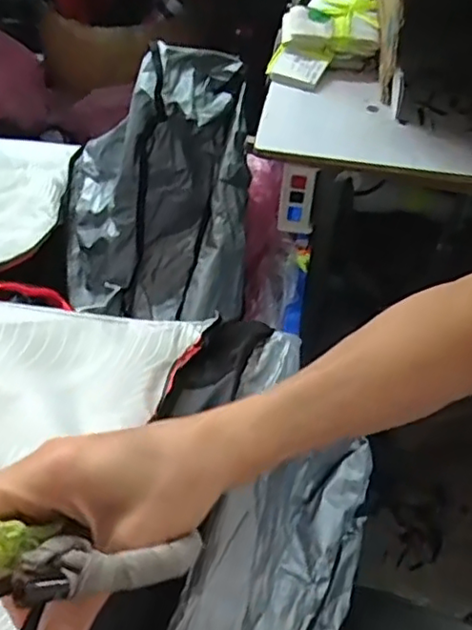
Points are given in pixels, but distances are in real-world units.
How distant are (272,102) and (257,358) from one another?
41.0cm

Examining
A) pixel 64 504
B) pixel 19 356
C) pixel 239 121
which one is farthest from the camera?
pixel 239 121

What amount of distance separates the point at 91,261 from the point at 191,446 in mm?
695

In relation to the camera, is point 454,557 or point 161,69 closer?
point 161,69

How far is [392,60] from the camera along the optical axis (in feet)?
2.227

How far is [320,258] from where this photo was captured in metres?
0.929

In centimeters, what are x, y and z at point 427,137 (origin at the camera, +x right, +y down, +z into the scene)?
(21.5, -20.0, 67.5)

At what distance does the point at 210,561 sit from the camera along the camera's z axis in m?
0.346

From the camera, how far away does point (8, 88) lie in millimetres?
1122

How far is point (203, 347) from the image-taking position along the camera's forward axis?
47.7cm

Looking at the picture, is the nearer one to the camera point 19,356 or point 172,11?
point 19,356

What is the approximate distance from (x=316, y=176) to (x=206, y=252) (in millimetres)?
179

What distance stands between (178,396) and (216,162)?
50.9cm

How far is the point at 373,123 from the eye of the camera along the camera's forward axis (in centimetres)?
70.8

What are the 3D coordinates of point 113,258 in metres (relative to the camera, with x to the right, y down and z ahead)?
(-0.175, -0.082, 0.903)

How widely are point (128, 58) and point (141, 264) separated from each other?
0.416 meters

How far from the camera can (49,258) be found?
0.943 metres

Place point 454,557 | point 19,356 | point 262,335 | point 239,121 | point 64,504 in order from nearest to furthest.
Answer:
1. point 64,504
2. point 262,335
3. point 19,356
4. point 239,121
5. point 454,557

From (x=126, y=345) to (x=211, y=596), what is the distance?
0.227 m

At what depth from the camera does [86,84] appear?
3.766 feet

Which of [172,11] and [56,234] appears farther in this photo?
[172,11]

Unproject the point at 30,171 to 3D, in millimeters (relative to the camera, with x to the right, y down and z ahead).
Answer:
(-320, -226, 981)

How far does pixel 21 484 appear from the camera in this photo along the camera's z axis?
256 millimetres
